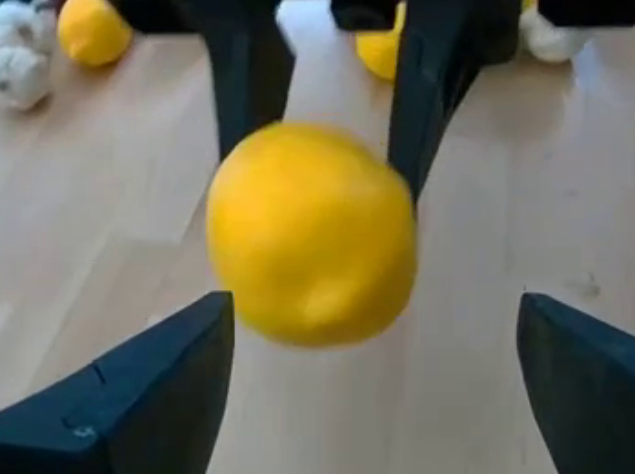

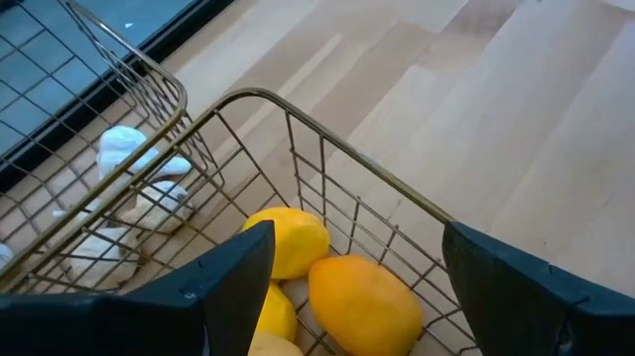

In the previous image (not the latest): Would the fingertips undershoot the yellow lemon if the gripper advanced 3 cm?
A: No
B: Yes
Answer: A
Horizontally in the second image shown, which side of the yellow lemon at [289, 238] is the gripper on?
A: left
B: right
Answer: B
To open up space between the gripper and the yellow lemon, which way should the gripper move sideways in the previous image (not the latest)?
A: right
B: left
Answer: A
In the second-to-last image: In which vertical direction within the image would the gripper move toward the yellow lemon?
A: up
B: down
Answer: A
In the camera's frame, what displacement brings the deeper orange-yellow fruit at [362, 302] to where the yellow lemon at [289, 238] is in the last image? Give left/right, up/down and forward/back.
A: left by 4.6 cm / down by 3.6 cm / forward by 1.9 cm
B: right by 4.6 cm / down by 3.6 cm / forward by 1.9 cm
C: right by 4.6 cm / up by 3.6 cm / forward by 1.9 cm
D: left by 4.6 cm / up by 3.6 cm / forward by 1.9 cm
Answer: D
